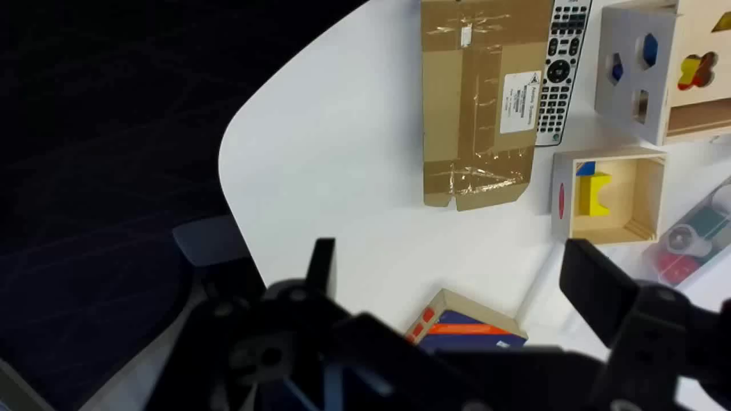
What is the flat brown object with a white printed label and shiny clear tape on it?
A cardboard package
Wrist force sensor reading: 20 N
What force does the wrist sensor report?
20 N
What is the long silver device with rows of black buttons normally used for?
Controlling a television or similar device
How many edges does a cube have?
Twelve
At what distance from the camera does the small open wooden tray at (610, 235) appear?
642 millimeters
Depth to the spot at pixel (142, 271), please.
1689 millimeters
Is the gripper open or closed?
Open
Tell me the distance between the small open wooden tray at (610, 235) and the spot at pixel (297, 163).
486 millimeters
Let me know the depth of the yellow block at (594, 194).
617 millimeters
